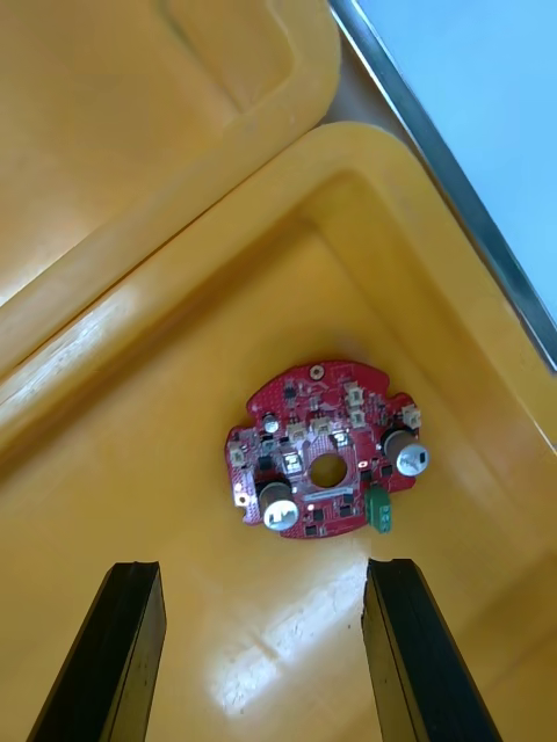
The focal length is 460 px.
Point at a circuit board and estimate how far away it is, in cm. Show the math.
Pixel: (348, 415)
Edges: (227, 467), (416, 432)
Span in the image = √((416 − 227)² + (467 − 432)²) = 192 px
Real span ≈ 8.9 cm
Depth = focal length × real span / span in the image = 460 × 8.9 / 192 = 21.3 cm
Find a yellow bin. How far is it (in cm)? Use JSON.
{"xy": [130, 413], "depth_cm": 20.4}
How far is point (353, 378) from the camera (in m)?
0.202
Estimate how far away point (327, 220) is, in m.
0.192
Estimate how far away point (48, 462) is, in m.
0.202
